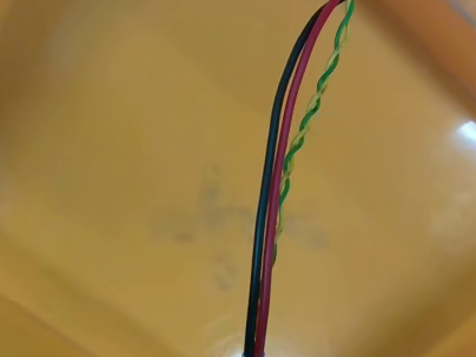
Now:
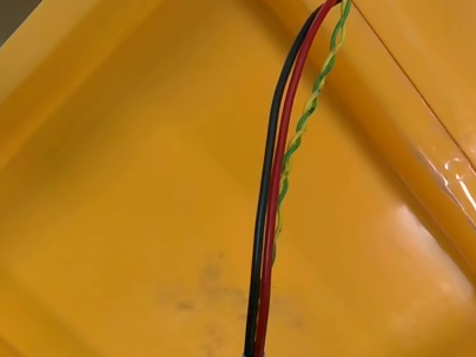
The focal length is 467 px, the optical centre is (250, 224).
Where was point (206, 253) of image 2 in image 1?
[198, 171]
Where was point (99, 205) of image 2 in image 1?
[69, 132]
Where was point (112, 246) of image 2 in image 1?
[93, 178]
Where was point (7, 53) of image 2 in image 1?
out of view
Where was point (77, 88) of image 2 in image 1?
out of view
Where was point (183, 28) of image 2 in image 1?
out of view
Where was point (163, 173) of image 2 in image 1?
[131, 82]
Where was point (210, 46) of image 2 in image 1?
out of view
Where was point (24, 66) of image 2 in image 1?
out of view
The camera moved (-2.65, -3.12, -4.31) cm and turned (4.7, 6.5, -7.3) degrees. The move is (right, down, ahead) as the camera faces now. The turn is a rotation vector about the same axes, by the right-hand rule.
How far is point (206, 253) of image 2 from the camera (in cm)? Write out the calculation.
In image 1: (198, 171)
Lens distortion: small
With the camera's turn undone = (198, 171) rotated by (-4.7, -6.5, 7.3) degrees = (149, 199)
Shift in x = 149 - 206 = -57 px
Pixels from centre = 149 - 250 = -101 px
Depth = (focal length * move right - pixels from centre * move ahead) / shift = (467 * (-2.65) - (-101) * (-4.31)) / (-57) = (-1237.55 - 435.31) / (-57) = -1672.86 / (-57) = 29.3 cm
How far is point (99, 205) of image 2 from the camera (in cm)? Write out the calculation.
In image 1: (69, 132)
Lens distortion: small
With the camera's turn undone = (69, 132) rotated by (-4.7, -6.5, 7.3) degrees = (20, 141)
Shift in x = 20 - 99 = -79 px
Pixels from centre = 20 - 250 = -230 px
Depth = (focal length * move right - pixels from centre * move ahead) / shift = (467 * (-2.65) - (-230) * (-4.31)) / (-79) = (-1237.55 - 991.3) / (-79) = -2228.85 / (-79) = 28.2 cm
